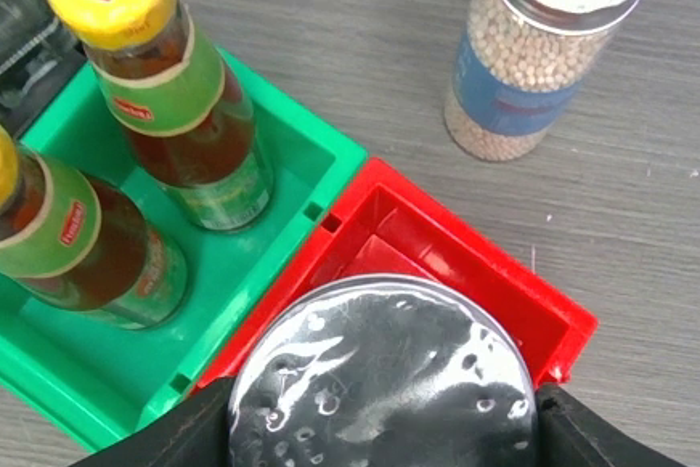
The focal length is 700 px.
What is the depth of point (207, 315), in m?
0.359
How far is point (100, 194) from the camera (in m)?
0.243
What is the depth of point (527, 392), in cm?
12.4
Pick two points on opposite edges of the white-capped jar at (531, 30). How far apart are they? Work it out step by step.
True size ≈ 5.6 cm
Opposite edges: (468, 15), (605, 49)
Size in pixels = √((605 - 468)² + (49 - 15)²) = 141 px
